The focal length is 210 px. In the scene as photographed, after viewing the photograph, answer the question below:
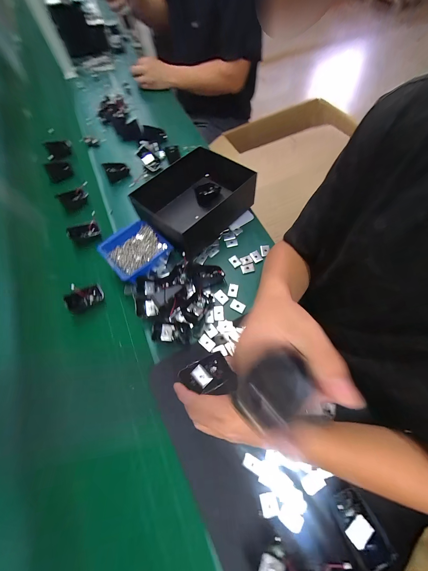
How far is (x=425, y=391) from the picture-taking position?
0.215 meters

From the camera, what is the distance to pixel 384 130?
19.3 cm

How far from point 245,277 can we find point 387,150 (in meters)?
0.310

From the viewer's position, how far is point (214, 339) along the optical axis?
1.349 feet

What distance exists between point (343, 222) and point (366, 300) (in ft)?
0.309

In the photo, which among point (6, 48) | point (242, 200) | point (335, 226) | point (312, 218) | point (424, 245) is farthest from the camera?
point (6, 48)

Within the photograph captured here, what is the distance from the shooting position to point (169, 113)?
2.563 feet

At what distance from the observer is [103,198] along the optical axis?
59.3cm

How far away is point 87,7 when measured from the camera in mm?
892

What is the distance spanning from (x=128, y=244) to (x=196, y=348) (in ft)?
0.897

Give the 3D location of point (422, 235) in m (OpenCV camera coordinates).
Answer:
(0.177, -0.043, 0.181)

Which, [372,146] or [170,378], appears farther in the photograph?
[170,378]

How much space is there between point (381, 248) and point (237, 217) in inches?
13.83

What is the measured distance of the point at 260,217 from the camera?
719mm

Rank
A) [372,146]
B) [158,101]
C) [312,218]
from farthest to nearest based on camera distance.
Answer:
1. [158,101]
2. [312,218]
3. [372,146]

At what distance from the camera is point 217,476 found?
356 millimetres

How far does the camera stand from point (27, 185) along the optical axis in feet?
4.708

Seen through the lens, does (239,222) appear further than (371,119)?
Yes

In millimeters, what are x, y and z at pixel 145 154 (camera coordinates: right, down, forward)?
(-194, -370, 600)

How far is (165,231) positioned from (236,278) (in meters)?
0.184

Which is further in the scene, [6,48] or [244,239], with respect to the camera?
[6,48]

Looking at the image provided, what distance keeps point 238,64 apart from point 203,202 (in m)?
0.560

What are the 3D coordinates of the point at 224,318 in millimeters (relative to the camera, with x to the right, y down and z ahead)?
(21, 67, 435)
